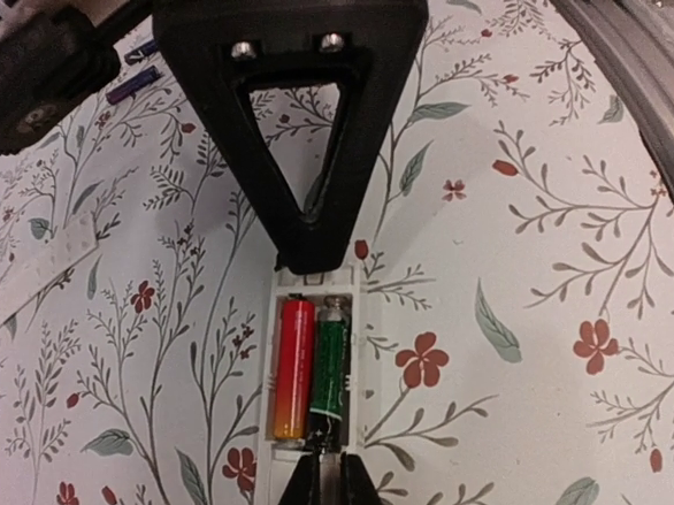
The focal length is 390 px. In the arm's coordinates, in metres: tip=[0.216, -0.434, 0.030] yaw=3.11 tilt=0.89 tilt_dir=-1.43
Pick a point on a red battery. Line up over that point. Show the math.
Red battery: pixel (298, 311)
Spot straight below the gripper: (337, 466)
Offset right in the picture ≈ -0.010 m
Offset up in the picture ≈ 0.047 m
Picture right, in the arm's axes = (cos(yaw), sin(yaw)) = (cos(3.11), sin(3.11)) = (-1.000, 0.032)
Picture up, in the arm's axes = (-sin(yaw), cos(yaw)) = (-0.032, -1.000)
Move = offset right × picture right + offset up × picture up = -0.010 × (-1.000, 0.032) + 0.047 × (-0.032, -1.000) = (0.008, -0.047) m
New position = tip + move = (0.216, -0.434) + (0.008, -0.047) = (0.224, -0.481) m
Distance to move = √(0.008² + (-0.047)²) = 0.048 m
Lined up before moving (within 0.02 m)? 0.048 ≥ 0.02, so no
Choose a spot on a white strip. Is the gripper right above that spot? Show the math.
White strip: pixel (75, 242)
Spot straight below the gripper: (337, 466)
Offset right in the picture ≈ -0.153 m
Offset up in the picture ≈ 0.102 m
Picture right, in the arm's axes = (cos(yaw), sin(yaw)) = (cos(3.11), sin(3.11)) = (-1.000, 0.032)
Picture up, in the arm's axes = (-sin(yaw), cos(yaw)) = (-0.032, -1.000)
Move = offset right × picture right + offset up × picture up = -0.153 × (-1.000, 0.032) + 0.102 × (-0.032, -1.000) = (0.150, -0.107) m
New position = tip + move = (0.216, -0.434) + (0.150, -0.107) = (0.366, -0.541) m
Distance to move = √(0.150² + (-0.107)²) = 0.184 m
Lined up (within 0.02 m)? 0.184 ≥ 0.02, so no
